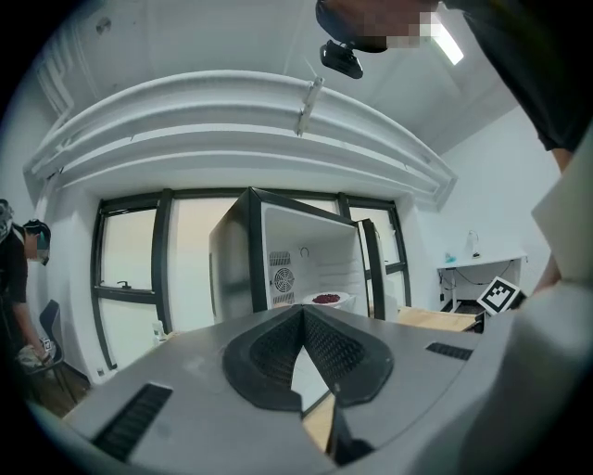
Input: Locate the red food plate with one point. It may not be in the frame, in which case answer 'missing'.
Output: (326, 299)
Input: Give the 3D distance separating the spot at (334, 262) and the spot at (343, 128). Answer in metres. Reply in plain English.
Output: Straight-line distance, the spot at (334, 262) to the spot at (343, 128): 0.954 m.
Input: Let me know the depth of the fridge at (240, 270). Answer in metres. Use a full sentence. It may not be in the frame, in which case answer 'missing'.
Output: The estimated depth of the fridge at (240, 270) from the camera is 0.206 m.
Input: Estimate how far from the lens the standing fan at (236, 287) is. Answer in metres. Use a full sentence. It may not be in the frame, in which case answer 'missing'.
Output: missing
